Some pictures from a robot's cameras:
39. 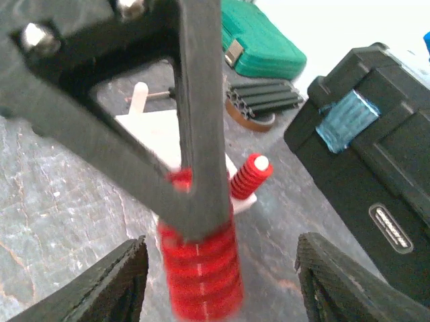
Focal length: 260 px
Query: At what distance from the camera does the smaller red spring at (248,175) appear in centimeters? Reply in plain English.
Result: That's 28 cm.
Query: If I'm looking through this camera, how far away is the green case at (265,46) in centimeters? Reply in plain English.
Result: It's about 52 cm away.
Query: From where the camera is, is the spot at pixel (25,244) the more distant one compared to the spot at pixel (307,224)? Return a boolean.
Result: false
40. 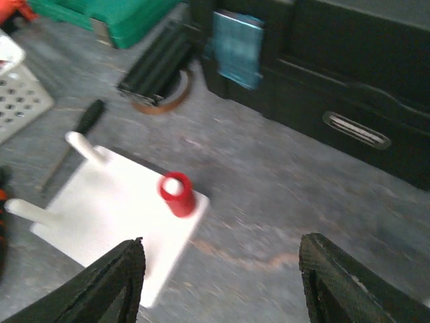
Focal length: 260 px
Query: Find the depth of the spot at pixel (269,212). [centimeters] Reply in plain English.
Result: The depth is 28 cm.
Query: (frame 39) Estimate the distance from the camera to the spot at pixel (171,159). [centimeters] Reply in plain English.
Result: 30 cm, roughly.
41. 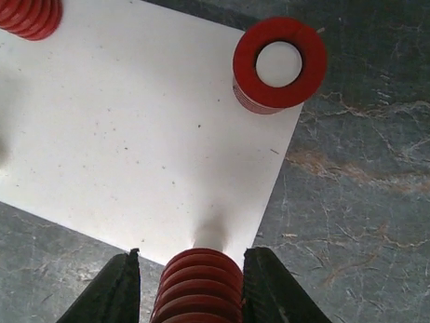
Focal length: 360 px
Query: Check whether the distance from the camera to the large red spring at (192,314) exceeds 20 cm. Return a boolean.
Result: false
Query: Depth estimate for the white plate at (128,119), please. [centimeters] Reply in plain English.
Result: Somewhere near 18 cm.
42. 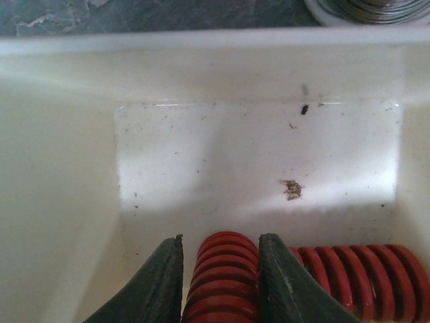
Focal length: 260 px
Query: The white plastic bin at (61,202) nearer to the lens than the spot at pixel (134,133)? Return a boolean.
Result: true
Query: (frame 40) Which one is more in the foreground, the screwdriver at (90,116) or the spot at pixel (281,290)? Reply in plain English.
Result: The closer one is the spot at pixel (281,290).
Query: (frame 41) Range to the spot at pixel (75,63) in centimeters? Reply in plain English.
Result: Roughly 18 cm from the viewpoint.
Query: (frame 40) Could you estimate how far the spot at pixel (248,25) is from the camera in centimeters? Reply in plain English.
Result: 22 cm or so.
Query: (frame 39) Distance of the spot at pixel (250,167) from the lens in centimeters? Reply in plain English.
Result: Maybe 27 cm.
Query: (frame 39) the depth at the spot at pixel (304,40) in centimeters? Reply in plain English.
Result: It's roughly 60 cm from the lens.
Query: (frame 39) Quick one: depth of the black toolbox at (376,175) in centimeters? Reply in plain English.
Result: Approximately 32 cm.
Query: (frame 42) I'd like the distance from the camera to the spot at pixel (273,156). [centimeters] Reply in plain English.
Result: 12 cm.
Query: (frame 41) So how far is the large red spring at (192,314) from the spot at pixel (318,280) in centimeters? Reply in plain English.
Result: I get 12 cm.
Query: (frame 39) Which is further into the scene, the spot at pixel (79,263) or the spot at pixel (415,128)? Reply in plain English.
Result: Probably the spot at pixel (415,128).
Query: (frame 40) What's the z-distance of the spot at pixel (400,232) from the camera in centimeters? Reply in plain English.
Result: 26 cm from the camera.
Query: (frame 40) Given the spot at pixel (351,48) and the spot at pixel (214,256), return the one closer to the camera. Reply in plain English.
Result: The spot at pixel (351,48) is closer.
